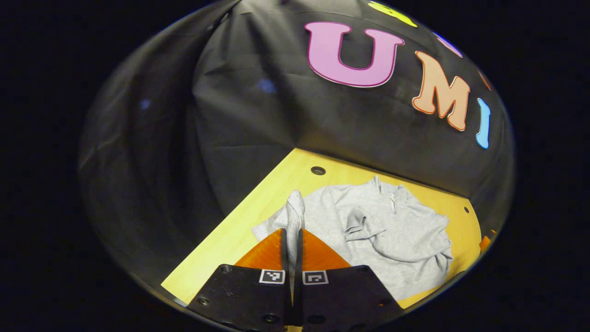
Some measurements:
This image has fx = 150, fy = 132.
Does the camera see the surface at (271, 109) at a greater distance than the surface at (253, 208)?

yes

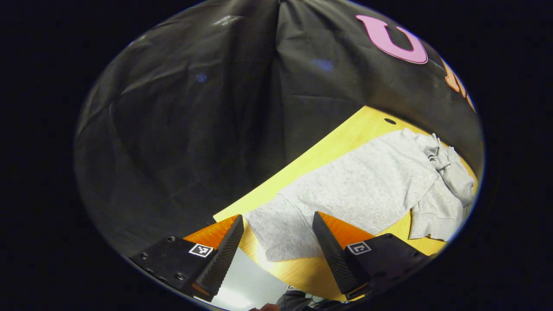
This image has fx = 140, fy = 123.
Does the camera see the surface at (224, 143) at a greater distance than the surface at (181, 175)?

yes

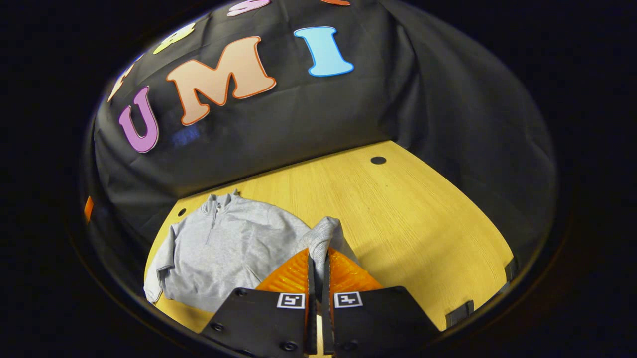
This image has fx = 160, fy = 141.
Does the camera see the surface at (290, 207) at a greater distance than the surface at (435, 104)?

no

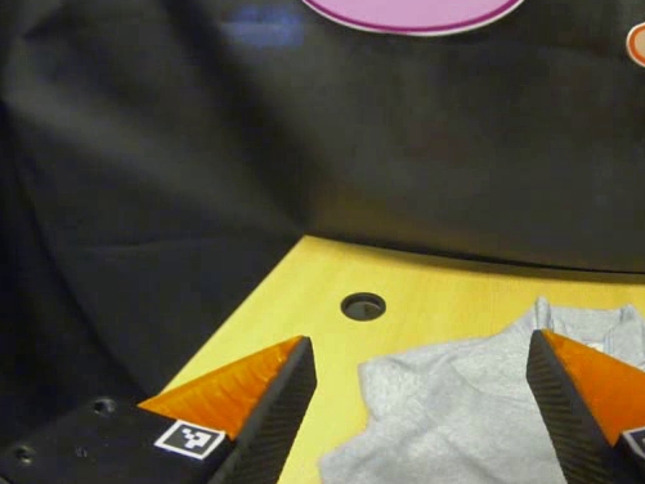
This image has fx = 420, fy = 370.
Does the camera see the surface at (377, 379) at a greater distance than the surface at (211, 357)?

no

